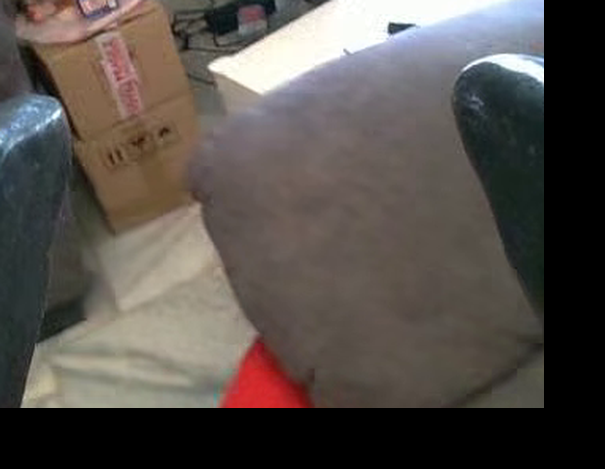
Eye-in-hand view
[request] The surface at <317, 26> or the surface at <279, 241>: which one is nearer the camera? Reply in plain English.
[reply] Out of the surface at <317, 26> and the surface at <279, 241>, closest to the camera is the surface at <279, 241>.
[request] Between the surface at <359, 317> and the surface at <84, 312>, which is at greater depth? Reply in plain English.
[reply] Between the surface at <359, 317> and the surface at <84, 312>, the one lying at greater depth is the surface at <84, 312>.
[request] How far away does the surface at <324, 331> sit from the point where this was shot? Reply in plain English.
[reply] The depth of the surface at <324, 331> is 0.435 metres.
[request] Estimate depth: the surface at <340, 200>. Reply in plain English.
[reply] From the viewpoint of this photo, the surface at <340, 200> is 0.449 metres away.
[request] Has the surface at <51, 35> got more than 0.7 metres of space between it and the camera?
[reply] Yes.
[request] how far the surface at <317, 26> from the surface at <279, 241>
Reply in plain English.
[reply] The segment joining the surface at <317, 26> and the surface at <279, 241> has a length of 0.681 metres.
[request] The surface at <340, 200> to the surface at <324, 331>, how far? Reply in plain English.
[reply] distance from the surface at <340, 200> to the surface at <324, 331> is roughly 0.088 metres
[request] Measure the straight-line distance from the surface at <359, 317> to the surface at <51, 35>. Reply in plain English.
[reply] The distance of the surface at <359, 317> from the surface at <51, 35> is about 0.829 metres.
